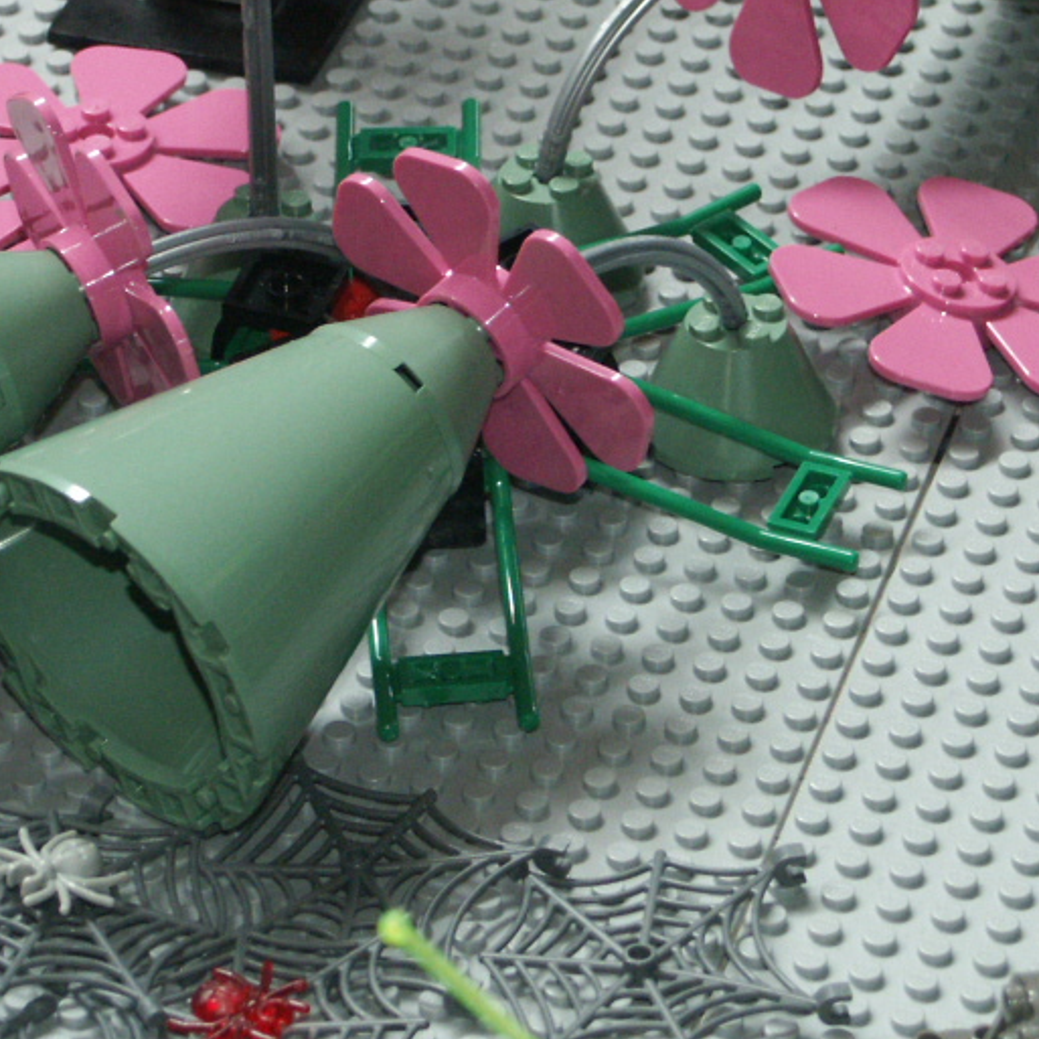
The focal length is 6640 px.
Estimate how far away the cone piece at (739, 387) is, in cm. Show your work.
Endpoints: (743, 295), (743, 482)
Real size ≈ 2.9 cm
Size in pixels = 482 - 295 = 187 px
Depth = focal length * real size / size in pixels = 6640 * 2.9 / 187 = 103.0 cm
